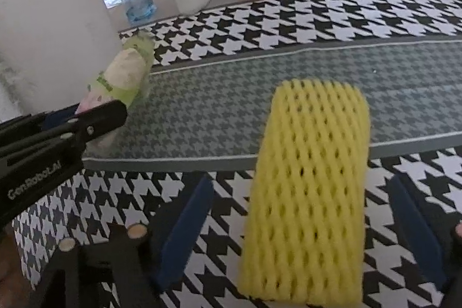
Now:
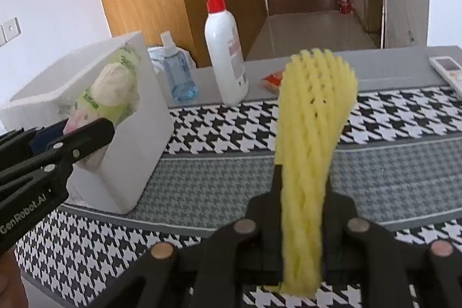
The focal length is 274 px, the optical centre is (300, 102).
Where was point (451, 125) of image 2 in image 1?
[461, 26]
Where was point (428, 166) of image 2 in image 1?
[437, 69]
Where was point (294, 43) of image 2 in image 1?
out of view
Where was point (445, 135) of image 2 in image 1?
[455, 36]
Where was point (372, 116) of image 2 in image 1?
[359, 12]
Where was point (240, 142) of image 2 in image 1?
[191, 51]
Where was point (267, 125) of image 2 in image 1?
[227, 28]
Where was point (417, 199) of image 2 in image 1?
[427, 110]
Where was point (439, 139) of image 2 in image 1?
[448, 39]
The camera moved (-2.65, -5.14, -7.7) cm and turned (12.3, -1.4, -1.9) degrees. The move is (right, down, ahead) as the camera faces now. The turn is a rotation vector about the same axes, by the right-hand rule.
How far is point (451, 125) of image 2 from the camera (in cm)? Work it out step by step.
Match in image 1: (461, 26)
Lens distortion: too large to triangulate
Depth: about 32.7 cm
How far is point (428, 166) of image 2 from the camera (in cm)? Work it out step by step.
Match in image 1: (437, 69)
Lens distortion: too large to triangulate
Depth: about 27.4 cm
